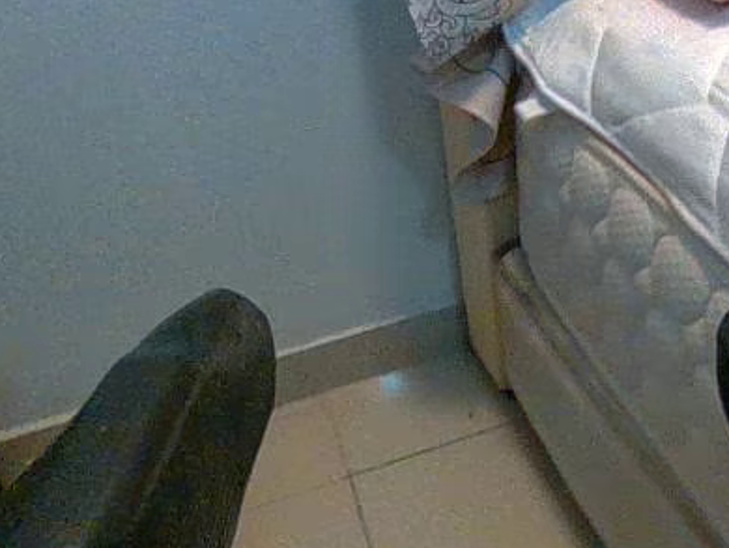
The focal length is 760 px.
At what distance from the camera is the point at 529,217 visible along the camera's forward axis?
79.9 centimetres

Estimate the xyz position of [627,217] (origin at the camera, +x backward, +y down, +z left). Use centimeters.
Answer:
(-59.0, -4.5, -21.1)

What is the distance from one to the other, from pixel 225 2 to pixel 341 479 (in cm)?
61.3

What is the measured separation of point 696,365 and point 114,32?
69.4 centimetres

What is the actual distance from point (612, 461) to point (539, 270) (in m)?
0.21

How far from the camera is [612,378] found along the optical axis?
0.68 m

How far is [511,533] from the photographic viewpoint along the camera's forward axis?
88.4 cm

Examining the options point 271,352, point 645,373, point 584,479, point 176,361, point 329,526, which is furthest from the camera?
point 329,526

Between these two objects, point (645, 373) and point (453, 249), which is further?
point (453, 249)

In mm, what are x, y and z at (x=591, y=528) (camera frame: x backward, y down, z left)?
(-859, 295, -263)

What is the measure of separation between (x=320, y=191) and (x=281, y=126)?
10.4cm

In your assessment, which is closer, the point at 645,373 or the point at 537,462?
the point at 645,373

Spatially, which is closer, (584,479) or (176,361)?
(176,361)

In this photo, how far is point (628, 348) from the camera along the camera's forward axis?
2.060ft

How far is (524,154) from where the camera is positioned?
0.77 metres

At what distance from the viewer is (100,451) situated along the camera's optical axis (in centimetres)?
6.8

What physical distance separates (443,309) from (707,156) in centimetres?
67.4

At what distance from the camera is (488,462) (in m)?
0.97

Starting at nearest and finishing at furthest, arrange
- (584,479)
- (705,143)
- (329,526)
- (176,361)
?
(176,361) → (705,143) → (584,479) → (329,526)

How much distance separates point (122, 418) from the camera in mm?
72

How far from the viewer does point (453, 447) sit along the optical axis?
1.01 meters

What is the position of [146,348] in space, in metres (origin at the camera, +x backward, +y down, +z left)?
(-0.083, 0.008, 0.023)

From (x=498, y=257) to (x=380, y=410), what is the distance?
312 millimetres
